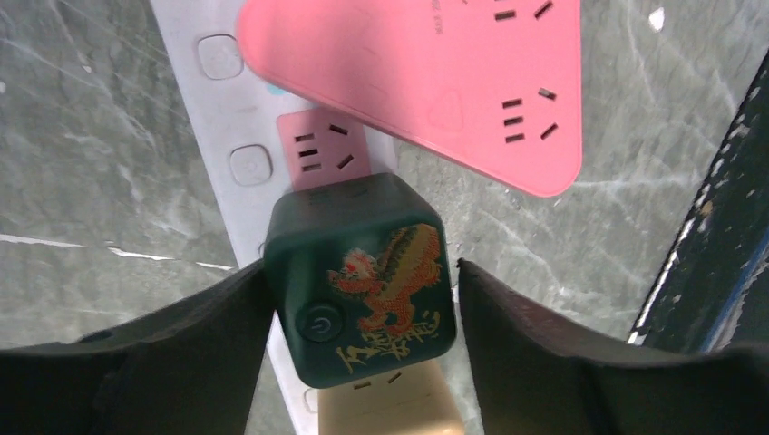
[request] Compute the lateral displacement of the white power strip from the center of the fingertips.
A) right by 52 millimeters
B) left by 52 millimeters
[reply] B) left by 52 millimeters
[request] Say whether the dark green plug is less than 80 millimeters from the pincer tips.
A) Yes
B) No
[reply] A) Yes
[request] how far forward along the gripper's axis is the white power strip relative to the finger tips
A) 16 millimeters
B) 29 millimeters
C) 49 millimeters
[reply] C) 49 millimeters
